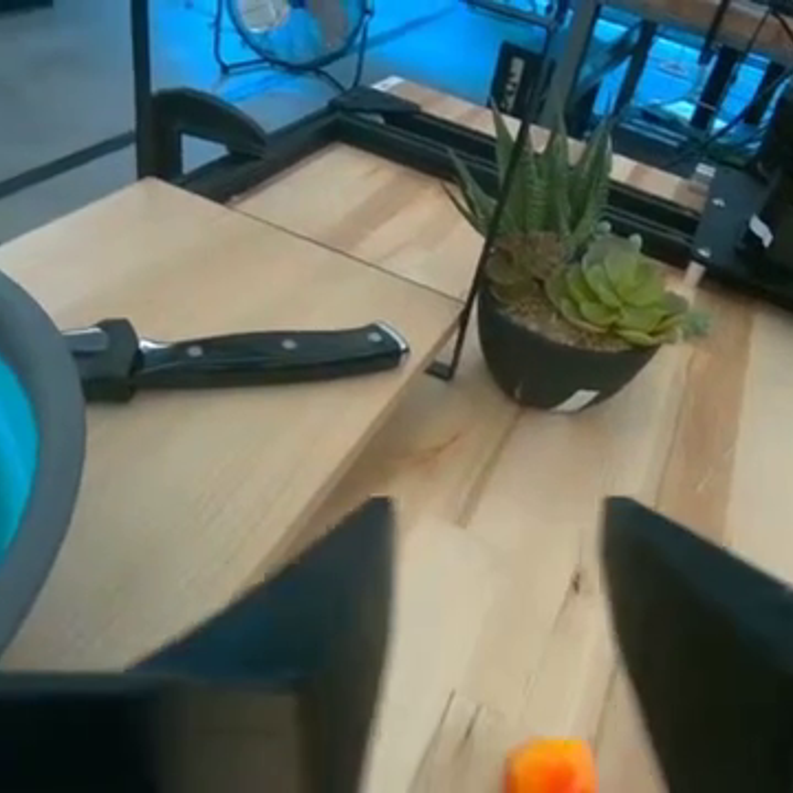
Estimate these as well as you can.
Input: If you cut the photo vertically between the knife near (124, 362) and the potted succulent near (580, 311), would the potted succulent near (580, 311) be on the left-hand piece?
Output: No
Input: If a tool must reach the potted succulent near (580, 311) from the side not facing the knife near (124, 362), is that right or left, from the camera's view?
Output: Right
